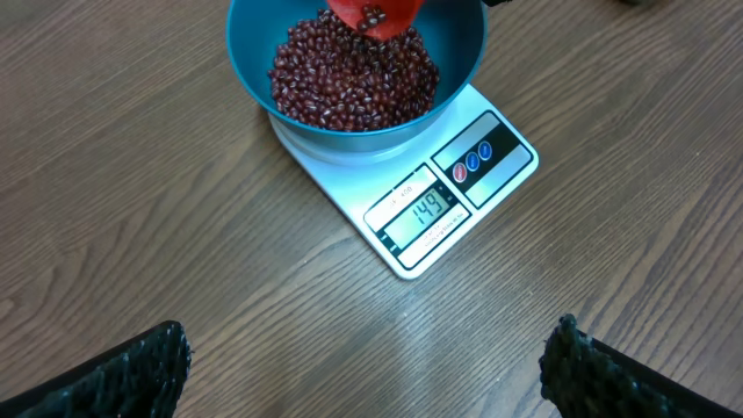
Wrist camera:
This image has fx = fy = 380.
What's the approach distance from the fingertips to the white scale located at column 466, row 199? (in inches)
7.8 in
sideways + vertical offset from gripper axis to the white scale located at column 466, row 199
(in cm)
right: 7.3 cm, then down: 5.0 cm
